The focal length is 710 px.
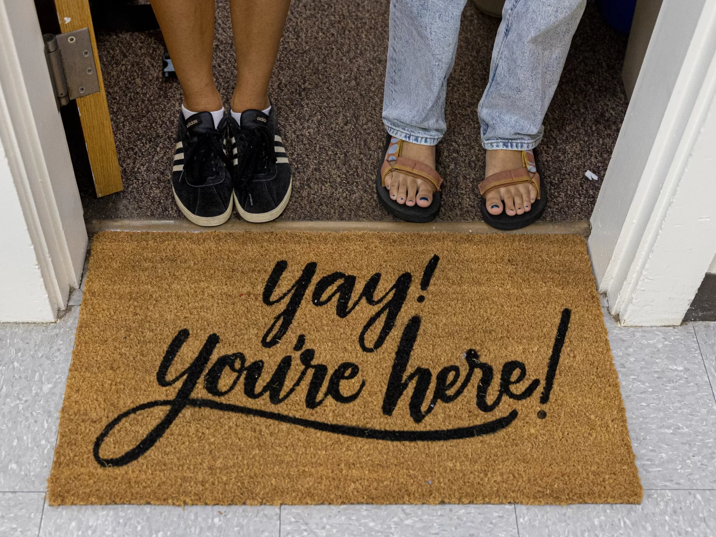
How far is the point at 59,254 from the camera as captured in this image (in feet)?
3.70

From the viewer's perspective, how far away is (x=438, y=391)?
1.08 metres

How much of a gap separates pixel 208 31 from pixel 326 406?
0.68 m

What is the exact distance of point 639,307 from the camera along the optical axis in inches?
45.6

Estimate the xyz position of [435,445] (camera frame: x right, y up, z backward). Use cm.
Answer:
(11, -26, -103)

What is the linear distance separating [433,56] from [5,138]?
69cm

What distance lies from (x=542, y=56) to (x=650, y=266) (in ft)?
1.32

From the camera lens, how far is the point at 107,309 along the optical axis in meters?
1.15

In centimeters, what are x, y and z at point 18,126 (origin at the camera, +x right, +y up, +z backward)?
(-46, 19, -96)

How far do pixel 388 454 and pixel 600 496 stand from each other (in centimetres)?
30

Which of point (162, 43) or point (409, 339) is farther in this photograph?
point (162, 43)

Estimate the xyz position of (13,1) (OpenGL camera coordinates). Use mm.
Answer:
(-443, 343, -902)

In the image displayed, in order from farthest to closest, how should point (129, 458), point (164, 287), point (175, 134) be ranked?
point (175, 134) → point (164, 287) → point (129, 458)

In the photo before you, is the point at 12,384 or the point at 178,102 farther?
the point at 178,102

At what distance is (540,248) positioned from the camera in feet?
4.20

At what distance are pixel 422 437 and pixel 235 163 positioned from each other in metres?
0.62

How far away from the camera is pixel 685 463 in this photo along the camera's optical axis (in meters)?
1.04

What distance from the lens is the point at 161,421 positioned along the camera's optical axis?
3.37 ft

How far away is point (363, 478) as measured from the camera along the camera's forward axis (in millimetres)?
989

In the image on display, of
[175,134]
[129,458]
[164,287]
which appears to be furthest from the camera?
[175,134]

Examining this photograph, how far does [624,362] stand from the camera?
114cm

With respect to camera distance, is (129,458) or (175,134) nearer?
(129,458)

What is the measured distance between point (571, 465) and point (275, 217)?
2.14 feet
